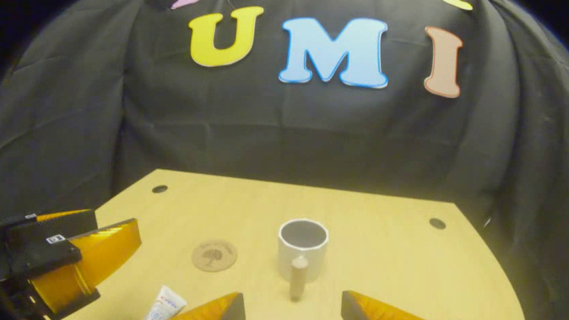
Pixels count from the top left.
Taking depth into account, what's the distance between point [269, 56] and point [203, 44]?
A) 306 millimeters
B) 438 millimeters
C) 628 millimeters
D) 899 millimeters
A
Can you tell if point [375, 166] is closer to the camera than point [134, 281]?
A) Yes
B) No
B
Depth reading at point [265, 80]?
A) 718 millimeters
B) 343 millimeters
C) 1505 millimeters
A
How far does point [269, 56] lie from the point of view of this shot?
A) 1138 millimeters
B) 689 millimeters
B
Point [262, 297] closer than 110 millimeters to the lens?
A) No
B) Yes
A
